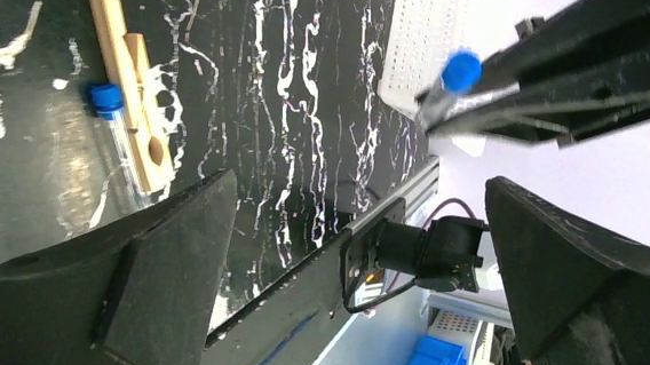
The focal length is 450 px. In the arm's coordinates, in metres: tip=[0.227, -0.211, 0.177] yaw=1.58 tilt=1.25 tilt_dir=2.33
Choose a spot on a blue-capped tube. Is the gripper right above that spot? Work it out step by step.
Blue-capped tube: pixel (461, 72)
Where the gripper would land: (53, 138)
Gap right in the picture ~ 0.032 m
Gap up in the picture ~ 0.037 m
Picture right, in the arm's axes = (cos(yaw), sin(yaw)) = (cos(1.58), sin(1.58)) = (-0.009, 1.000)
Picture up, in the arm's axes = (-sin(yaw), cos(yaw)) = (-1.000, -0.009)
Move = gap right * picture right + gap up * picture up = 0.032 * (-0.009, 1.000) + 0.037 * (-1.000, -0.009) = (-0.037, 0.032) m
Goal = tip + move = (0.227, -0.211) + (-0.037, 0.032) = (0.190, -0.179) m
Length of the move = sqrt((-0.037)**2 + 0.032**2) = 0.049 m
Lined up (within 0.02 m)? 0.049 >= 0.02, so no
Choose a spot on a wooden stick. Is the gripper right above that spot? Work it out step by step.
Wooden stick: pixel (151, 152)
Where the gripper would land: (53, 138)
Gap right in the picture ~ 0.048 m
Gap up in the picture ~ -0.015 m
Picture right, in the arm's axes = (cos(yaw), sin(yaw)) = (cos(1.58), sin(1.58)) = (-0.009, 1.000)
Picture up, in the arm's axes = (-sin(yaw), cos(yaw)) = (-1.000, -0.009)
Move = gap right * picture right + gap up * picture up = 0.048 * (-0.009, 1.000) + (-0.015) * (-1.000, -0.009) = (0.015, 0.048) m
Goal = tip + move = (0.227, -0.211) + (0.015, 0.048) = (0.242, -0.163) m
Length of the move = sqrt(0.015**2 + 0.048**2) = 0.050 m
Lined up (within 0.02 m)? 0.050 >= 0.02, so no
